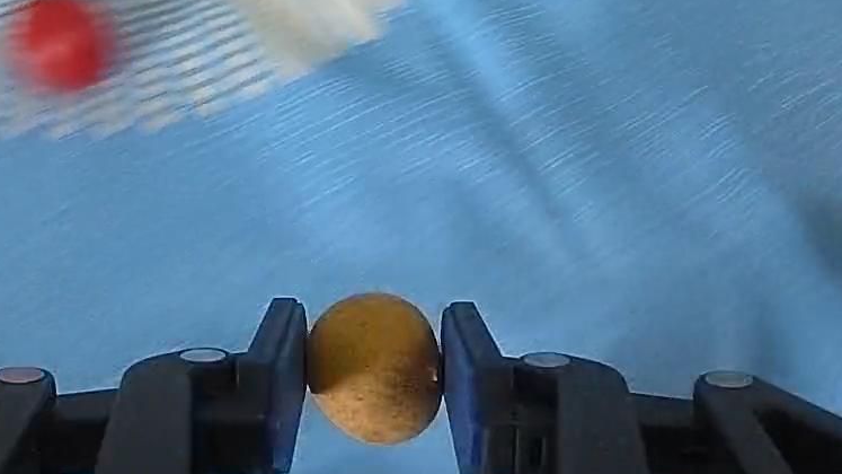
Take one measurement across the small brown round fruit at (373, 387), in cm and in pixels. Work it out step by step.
Real size ≈ 2.6 cm
Edge pixels: (373, 293), (373, 445)
Apparent size = 445 - 293 = 152 px
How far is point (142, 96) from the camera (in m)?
0.245
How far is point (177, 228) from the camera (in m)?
0.225
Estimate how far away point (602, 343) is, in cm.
21.5
